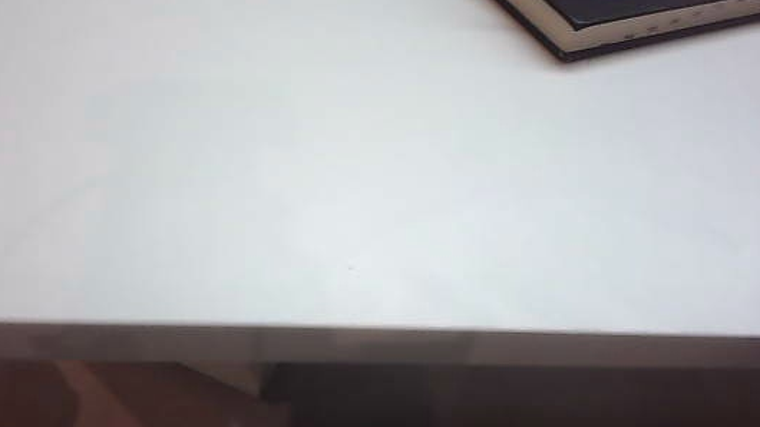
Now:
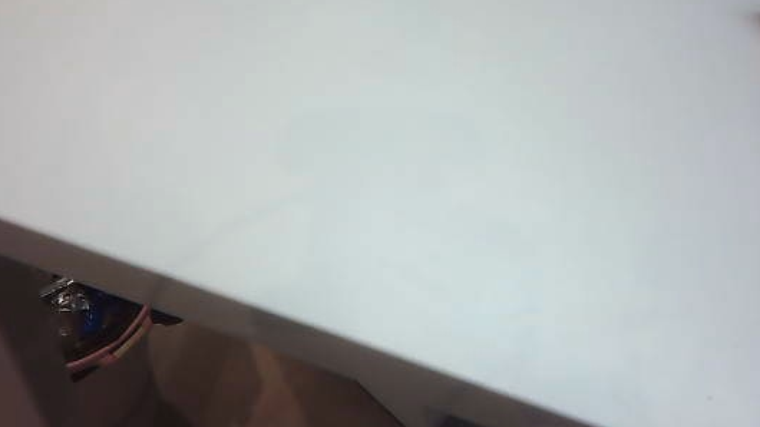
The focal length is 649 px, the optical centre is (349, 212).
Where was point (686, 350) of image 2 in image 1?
[330, 230]
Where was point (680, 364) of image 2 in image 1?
[325, 244]
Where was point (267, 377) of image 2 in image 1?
[83, 390]
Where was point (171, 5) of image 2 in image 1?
out of view
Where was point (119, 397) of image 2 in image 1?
out of view
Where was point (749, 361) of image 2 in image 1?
[387, 225]
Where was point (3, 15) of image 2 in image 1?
out of view
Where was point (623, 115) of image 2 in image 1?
[267, 30]
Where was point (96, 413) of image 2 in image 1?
out of view
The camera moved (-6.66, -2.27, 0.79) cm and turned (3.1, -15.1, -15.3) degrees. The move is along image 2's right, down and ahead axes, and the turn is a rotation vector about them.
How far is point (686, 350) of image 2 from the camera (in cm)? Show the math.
Match in image 1: (330, 230)
Lens distortion: small
With the camera's turn undone = (330, 230) rotated by (-3.1, 15.1, 15.3) degrees = (493, 283)
Shift in x = 493 - 686 = -193 px
Pixels from centre = 493 - 349 = 144 px
Depth = (focal length × move right - pixels from centre × move ahead) / shift = (649 × (-6.66) - 144 × 0.79) / (-193) = (-4322.34 - 113.76) / (-193) = -4436.1 / (-193) = 23.0 cm
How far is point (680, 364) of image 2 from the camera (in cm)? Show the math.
Match in image 1: (325, 244)
Lens distortion: small
With the camera's turn undone = (325, 244) rotated by (-3.1, 15.1, 15.3) degrees = (484, 296)
Shift in x = 484 - 680 = -196 px
Pixels from centre = 484 - 349 = 135 px
Depth = (focal length × move right - pixels from centre × move ahead) / shift = (649 × (-6.66) - 135 × 0.79) / (-196) = (-4322.34 - 106.65) / (-196) = -4428.99 / (-196) = 22.6 cm
